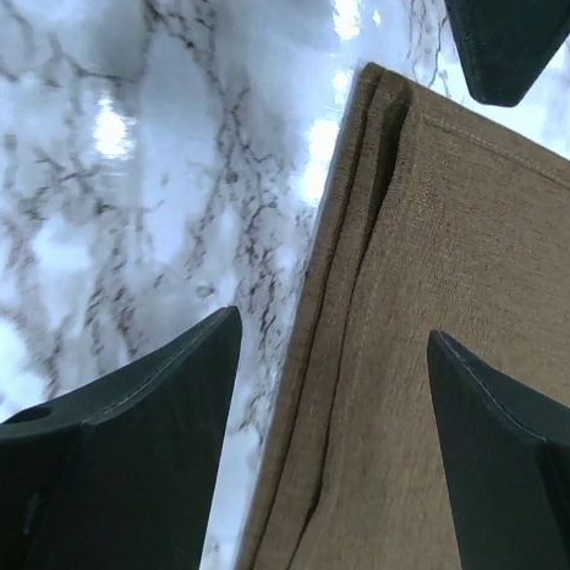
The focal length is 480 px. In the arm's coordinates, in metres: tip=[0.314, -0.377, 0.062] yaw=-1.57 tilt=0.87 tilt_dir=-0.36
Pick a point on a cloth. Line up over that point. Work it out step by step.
Cloth: at (461, 230)
Where the gripper would land: (298, 324)
Error right in the image: about 0.075 m
Error up in the image: about 0.036 m
Image right, in the arm's axes = (cos(yaw), sin(yaw)) = (cos(-1.57), sin(-1.57)) = (0.001, -1.000)
Image up, in the arm's axes = (-sin(yaw), cos(yaw)) = (1.000, 0.001)
Move = error right * image right + error up * image up = 0.075 * (0.001, -1.000) + 0.036 * (1.000, 0.001) = (0.036, -0.075) m
New position = tip + move = (0.314, -0.377) + (0.036, -0.075) = (0.350, -0.452) m
Length of the move = sqrt(0.036^2 + (-0.075)^2) = 0.083 m
Already lined up (within 0.02 m)? 0.083 >= 0.02, so no
